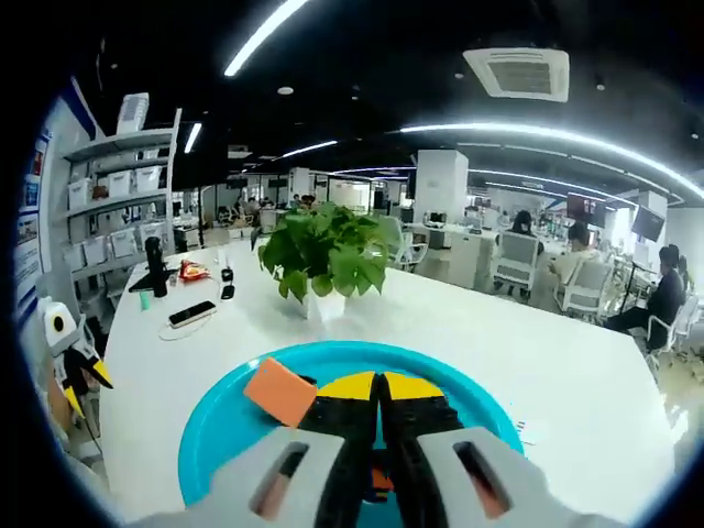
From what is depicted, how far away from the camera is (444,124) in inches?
127.29

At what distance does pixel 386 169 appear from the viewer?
18.513 ft

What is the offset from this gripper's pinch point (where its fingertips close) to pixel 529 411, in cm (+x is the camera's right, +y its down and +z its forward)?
(27.9, 20.7, 15.8)

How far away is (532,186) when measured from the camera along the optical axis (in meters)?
4.53

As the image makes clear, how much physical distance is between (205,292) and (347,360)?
795mm

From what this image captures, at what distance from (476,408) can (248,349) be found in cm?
49.0

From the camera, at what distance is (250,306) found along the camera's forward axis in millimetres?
648

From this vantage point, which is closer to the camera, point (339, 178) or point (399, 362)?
point (399, 362)

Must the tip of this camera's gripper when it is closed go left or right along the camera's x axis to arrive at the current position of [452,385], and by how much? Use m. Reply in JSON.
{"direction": "right", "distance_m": 0.049}

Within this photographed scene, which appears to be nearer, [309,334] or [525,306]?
[309,334]

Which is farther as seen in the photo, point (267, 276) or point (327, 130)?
point (327, 130)

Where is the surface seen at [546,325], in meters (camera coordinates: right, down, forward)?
(0.574, 0.185, 0.581)

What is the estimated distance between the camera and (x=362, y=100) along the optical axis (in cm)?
281.7

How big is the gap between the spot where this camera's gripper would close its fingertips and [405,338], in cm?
44.6

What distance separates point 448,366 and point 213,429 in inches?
6.93

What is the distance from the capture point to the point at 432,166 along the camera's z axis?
5.10 m

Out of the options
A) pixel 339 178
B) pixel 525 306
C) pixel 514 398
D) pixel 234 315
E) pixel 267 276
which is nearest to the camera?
pixel 514 398

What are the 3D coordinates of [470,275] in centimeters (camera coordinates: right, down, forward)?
(135.5, 9.3, 295.1)

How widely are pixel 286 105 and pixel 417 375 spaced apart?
13.468 ft

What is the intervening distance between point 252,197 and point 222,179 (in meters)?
4.60

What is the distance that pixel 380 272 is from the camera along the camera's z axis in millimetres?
538

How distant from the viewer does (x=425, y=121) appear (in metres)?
3.36

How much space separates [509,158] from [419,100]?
3.24 metres

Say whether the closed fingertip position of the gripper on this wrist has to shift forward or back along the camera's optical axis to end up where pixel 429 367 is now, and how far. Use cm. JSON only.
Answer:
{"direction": "forward", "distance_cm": 3.9}

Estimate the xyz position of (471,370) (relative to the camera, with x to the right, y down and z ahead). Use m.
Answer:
(0.214, 0.216, 0.426)

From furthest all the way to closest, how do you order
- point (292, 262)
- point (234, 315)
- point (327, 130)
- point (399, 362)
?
point (327, 130)
point (234, 315)
point (292, 262)
point (399, 362)

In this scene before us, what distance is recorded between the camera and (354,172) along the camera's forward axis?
5664mm
